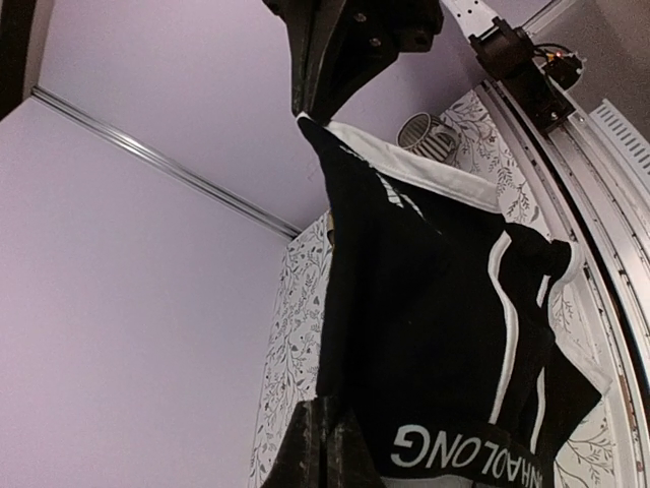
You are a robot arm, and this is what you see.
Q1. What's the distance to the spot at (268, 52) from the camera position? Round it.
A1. I'd estimate 68 cm.

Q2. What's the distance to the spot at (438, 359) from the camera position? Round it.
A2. I'd estimate 12 cm.

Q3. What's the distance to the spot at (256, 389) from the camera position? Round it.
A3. I'd estimate 77 cm.

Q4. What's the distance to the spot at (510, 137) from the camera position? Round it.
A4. I'd estimate 49 cm.

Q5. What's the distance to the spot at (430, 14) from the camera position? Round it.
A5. I'd estimate 17 cm.

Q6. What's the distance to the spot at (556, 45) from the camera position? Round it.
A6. I'd estimate 45 cm.

